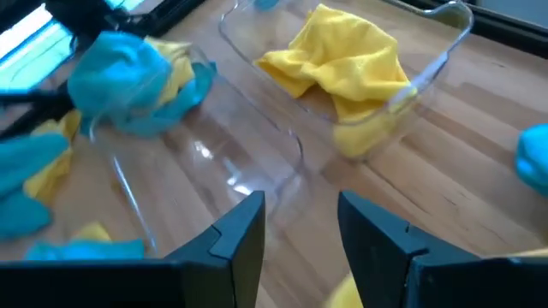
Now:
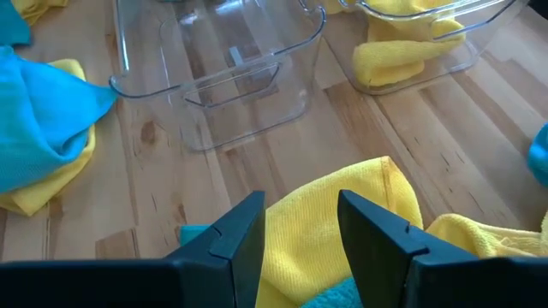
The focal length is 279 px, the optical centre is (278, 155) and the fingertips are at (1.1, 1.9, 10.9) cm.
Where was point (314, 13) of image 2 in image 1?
[290, 134]
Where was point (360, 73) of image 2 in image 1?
[346, 150]
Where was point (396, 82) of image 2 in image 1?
[378, 143]
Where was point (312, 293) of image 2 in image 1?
out of view
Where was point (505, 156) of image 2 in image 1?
[498, 177]
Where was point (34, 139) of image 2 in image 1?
out of view
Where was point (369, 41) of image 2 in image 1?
[343, 123]
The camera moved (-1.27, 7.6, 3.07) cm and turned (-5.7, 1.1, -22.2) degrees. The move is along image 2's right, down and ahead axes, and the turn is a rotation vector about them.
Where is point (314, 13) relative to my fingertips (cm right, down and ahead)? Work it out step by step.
Match in image 1: (290, 134)
Lens distortion: small
With the camera's turn undone = (290, 134) rotated by (5.7, -1.1, 22.2) degrees = (297, 112)
Shift in y = 112 - 13 = 99 px
Pixels from centre = 112 - 155 = -43 px
Depth = (focal length · move down - pixels from centre · move ahead) / shift = (279 · 7.6 - (-43) · 3.07) / 99 = (2120.4 - (-132.01)) / 99 = 2252.41 / 99 = 22.8 cm
Right of the camera ≈ 3.0 cm
Down from the camera ≈ -11.8 cm
Offset = (right, down, depth) - fingertips = (3.0, -11.8, 22.8) - (1.1, 1.9, 10.9) = (1.9, -13.7, 11.9) cm
Between the fingers? no
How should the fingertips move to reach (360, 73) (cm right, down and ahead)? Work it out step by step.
Match in image 1: (346, 150)
Lens distortion: small
With the camera's turn undone = (346, 150) rotated by (5.7, -1.1, 22.2) degrees = (343, 148)
Shift in y = 148 - 73 = 75 px
Pixels from centre = 148 - 155 = -7 px
Depth = (focal length · move down - pixels from centre · move ahead) / shift = (279 · 7.6 - (-7) · 3.07) / 75 = (2120.4 - (-21.49)) / 75 = 2141.89 / 75 = 28.6 cm
Right of the camera ≈ 8.5 cm
Down from the camera ≈ -8.5 cm
Offset = (right, down, depth) - fingertips = (8.5, -8.5, 28.6) - (1.1, 1.9, 10.9) = (7.4, -10.4, 17.7) cm
Between the fingers? no
